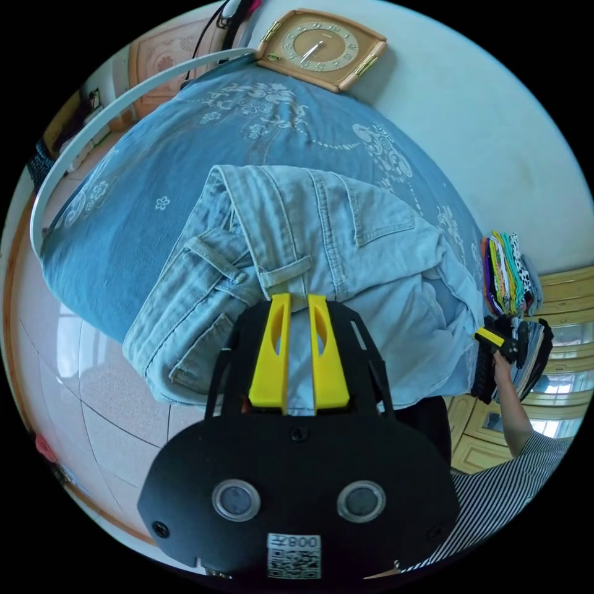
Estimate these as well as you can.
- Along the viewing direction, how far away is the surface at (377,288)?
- 12.2 in
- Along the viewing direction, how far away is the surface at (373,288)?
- 12.1 in
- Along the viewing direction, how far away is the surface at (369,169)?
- 14.5 in
